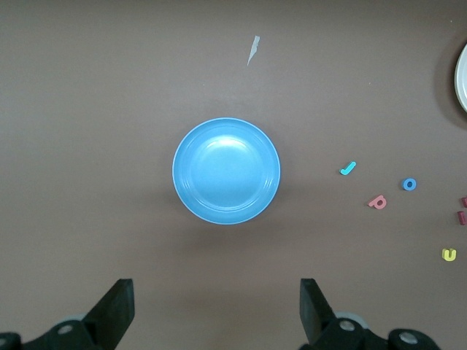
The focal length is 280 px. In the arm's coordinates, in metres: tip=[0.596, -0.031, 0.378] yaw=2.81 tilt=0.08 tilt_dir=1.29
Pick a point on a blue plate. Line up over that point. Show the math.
Blue plate: pixel (226, 169)
Where the gripper would land: (229, 177)
Gap right in the picture ≈ -0.006 m
Gap up in the picture ≈ 0.016 m
Picture right, in the arm's axes = (cos(yaw), sin(yaw)) = (cos(2.81), sin(2.81)) = (-0.946, 0.326)
Picture up, in the arm's axes = (-sin(yaw), cos(yaw)) = (-0.326, -0.946)
Move = gap right × picture right + gap up × picture up = -0.006 × (-0.946, 0.326) + 0.016 × (-0.326, -0.946) = (0.000, -0.017) m
Target = tip + move = (0.596, -0.031) + (0.000, -0.017) = (0.596, -0.048) m
Distance to move = √(0.000² + (-0.017)²) = 0.017 m
Already lined up (within 0.02 m)? 0.017 < 0.02, so yes
